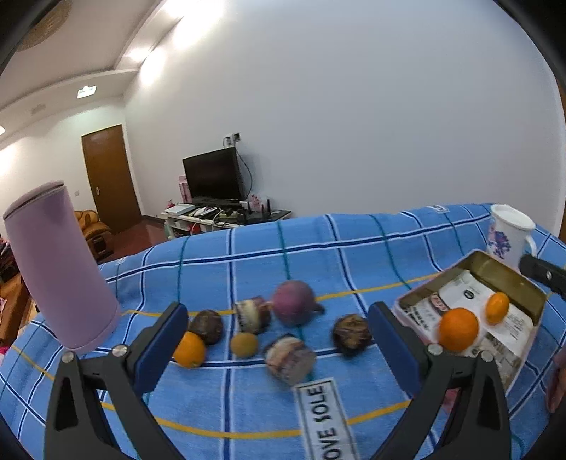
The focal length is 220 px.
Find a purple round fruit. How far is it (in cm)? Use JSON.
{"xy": [294, 303], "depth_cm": 21.6}
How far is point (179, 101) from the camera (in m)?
1.852
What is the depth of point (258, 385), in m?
0.167
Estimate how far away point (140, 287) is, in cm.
29.6
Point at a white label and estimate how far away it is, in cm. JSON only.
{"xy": [324, 414], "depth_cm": 13.1}
